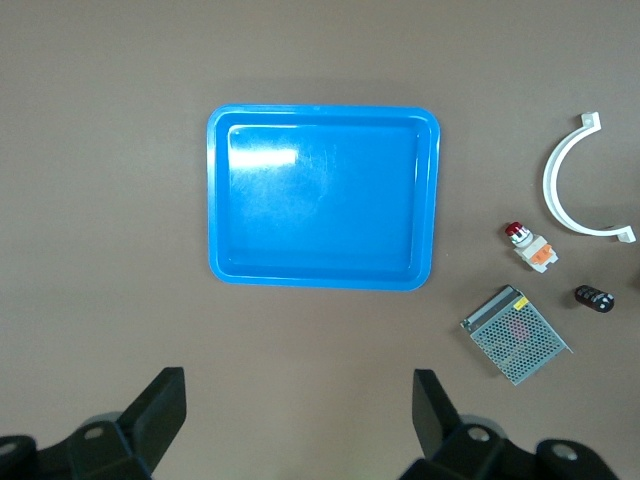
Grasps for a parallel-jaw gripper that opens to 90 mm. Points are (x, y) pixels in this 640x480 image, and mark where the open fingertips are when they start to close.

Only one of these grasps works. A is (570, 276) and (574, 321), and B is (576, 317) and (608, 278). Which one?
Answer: B

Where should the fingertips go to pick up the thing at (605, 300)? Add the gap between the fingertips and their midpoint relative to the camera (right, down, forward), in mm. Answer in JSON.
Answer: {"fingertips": [[582, 311], [599, 282]], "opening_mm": 49, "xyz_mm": [401, 79, 575]}

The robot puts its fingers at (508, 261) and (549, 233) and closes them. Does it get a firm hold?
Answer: Yes

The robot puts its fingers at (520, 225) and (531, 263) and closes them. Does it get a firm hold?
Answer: No

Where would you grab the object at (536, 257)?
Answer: [[511, 258], [541, 231]]

